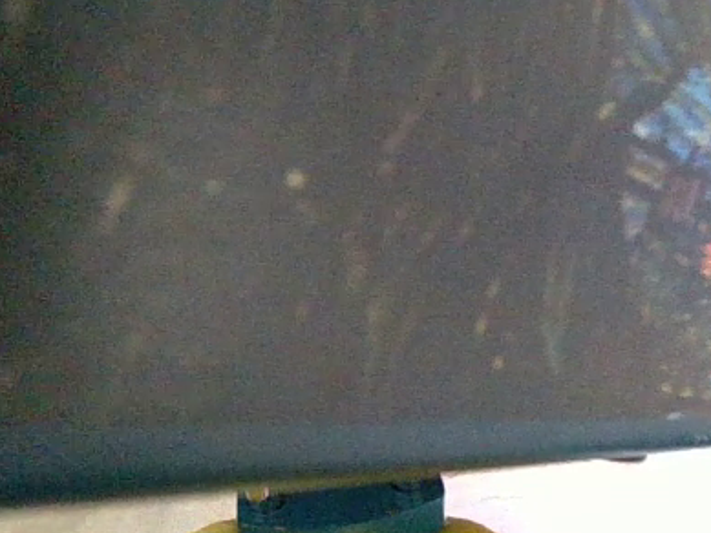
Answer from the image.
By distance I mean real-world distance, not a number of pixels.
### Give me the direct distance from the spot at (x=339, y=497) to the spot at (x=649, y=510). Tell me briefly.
Close to 7.5 inches.

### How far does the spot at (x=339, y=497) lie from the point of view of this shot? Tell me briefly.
Close to 3.3 inches.

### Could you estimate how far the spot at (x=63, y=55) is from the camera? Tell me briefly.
Roughly 1.7 inches from the viewpoint.

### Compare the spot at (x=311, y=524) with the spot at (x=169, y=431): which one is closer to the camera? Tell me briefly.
Closer: the spot at (x=169, y=431)

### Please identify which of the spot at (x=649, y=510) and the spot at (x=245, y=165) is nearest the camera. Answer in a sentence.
It's the spot at (x=245, y=165).

